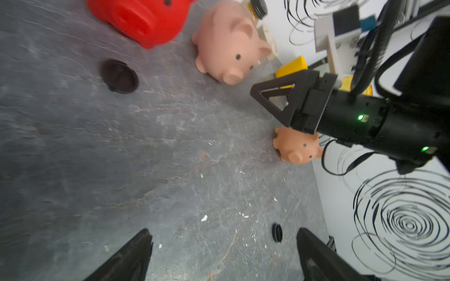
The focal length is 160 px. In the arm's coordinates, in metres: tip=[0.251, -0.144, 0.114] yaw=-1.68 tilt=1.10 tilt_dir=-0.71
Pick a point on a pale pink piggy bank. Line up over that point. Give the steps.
Pale pink piggy bank: at (232, 48)
Where the gripper would land: (146, 219)
Offset right in the image: about 0.055 m
Offset up in the image: about 0.212 m
Image right, in the arm's axes = (cos(yaw), sin(yaw)) = (cos(-1.68), sin(-1.68)) = (-0.109, -0.994)
Image up, in the arm's axes = (-sin(yaw), cos(yaw)) = (0.994, -0.109)
Move = offset right * image right + offset up * image up = 0.055 * (-0.109, -0.994) + 0.212 * (0.994, -0.109) = (0.205, -0.078) m
New position = tip + move = (0.251, -0.144) + (0.205, -0.078) = (0.456, -0.222) m
Length of the move = sqrt(0.205^2 + (-0.078)^2) = 0.219 m
Lined up to begin with (within 0.02 m)? 0.219 >= 0.02, so no
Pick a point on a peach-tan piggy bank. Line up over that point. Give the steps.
Peach-tan piggy bank: at (299, 147)
Where the gripper would land: (146, 219)
Offset right in the image: about 0.315 m
Offset up in the image: about 0.135 m
Image right, in the arm's axes = (cos(yaw), sin(yaw)) = (cos(-1.68), sin(-1.68)) = (-0.109, -0.994)
Image up, in the arm's axes = (-sin(yaw), cos(yaw)) = (0.994, -0.109)
Move = offset right * image right + offset up * image up = 0.315 * (-0.109, -0.994) + 0.135 * (0.994, -0.109) = (0.100, -0.328) m
New position = tip + move = (0.251, -0.144) + (0.100, -0.328) = (0.351, -0.472) m
Length of the move = sqrt(0.100^2 + (-0.328)^2) = 0.343 m
Lined up to begin with (within 0.02 m)? 0.343 >= 0.02, so no
